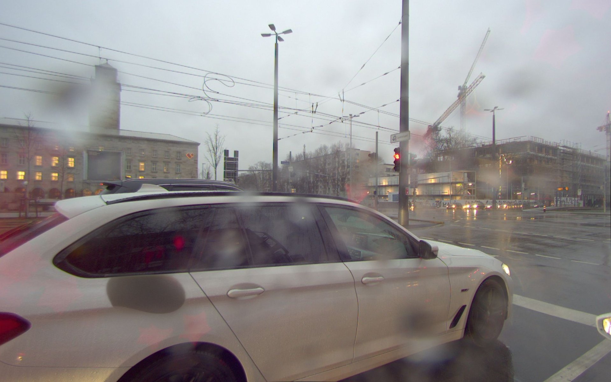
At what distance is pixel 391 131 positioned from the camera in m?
14.9

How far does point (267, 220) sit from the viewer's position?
7.57ft

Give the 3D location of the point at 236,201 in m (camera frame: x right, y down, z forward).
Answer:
(-0.48, 0.05, 2.11)

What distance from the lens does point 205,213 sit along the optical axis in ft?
6.65

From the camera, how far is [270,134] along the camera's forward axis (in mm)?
23078

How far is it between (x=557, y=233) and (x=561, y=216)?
38.7 ft

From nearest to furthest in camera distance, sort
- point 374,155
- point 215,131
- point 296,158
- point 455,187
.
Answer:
1. point 374,155
2. point 215,131
3. point 296,158
4. point 455,187

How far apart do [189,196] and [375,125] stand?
45.6ft

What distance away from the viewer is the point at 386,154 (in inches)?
597

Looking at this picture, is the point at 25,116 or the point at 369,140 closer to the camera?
the point at 369,140

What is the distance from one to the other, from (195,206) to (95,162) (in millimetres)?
53946

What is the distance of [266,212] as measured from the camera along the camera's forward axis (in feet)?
7.34

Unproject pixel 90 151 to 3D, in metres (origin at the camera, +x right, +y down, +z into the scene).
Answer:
(-31.86, -5.89, 45.92)

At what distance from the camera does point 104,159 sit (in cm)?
4677

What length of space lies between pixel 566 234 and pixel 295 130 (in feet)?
54.9

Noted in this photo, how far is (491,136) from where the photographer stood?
154 ft

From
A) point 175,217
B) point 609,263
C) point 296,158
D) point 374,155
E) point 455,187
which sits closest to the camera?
point 175,217

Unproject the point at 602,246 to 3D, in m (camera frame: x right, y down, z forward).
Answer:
(8.52, 1.49, 9.05)

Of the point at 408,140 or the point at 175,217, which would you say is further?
the point at 408,140

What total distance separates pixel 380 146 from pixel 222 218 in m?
13.9

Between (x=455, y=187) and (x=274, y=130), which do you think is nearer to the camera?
(x=274, y=130)

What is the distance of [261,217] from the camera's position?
2203 millimetres

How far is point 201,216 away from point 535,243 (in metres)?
10.7
